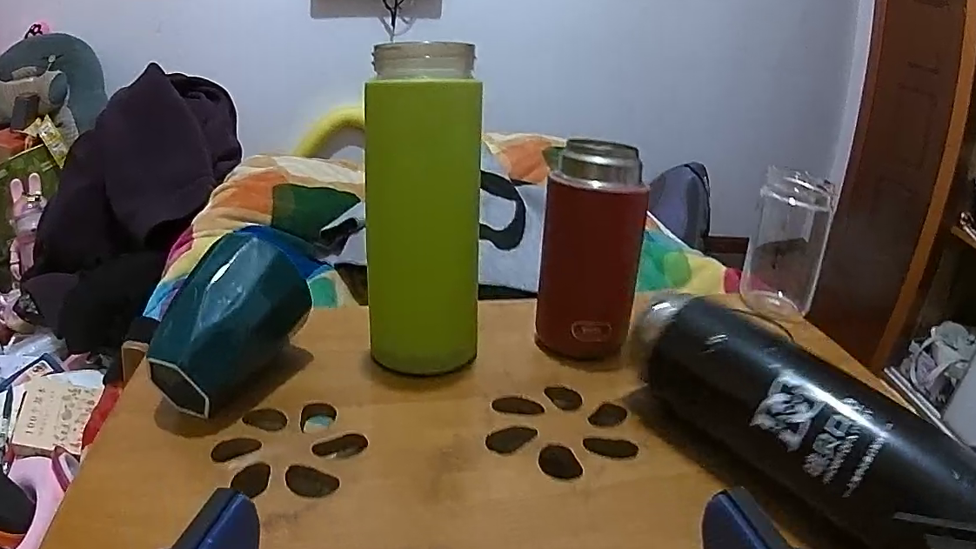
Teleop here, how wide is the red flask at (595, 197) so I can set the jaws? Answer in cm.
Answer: 5.7 centimetres
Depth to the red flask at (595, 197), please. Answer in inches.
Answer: 10.9 inches
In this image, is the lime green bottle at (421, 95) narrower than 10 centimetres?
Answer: yes
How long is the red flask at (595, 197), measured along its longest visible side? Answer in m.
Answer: 0.129 metres
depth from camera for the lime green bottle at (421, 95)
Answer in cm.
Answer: 23.1 centimetres
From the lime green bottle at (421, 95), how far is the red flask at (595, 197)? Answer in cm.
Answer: 10.7 centimetres
